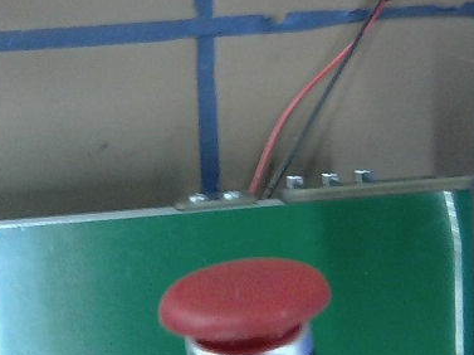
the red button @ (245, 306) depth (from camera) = 14 cm.
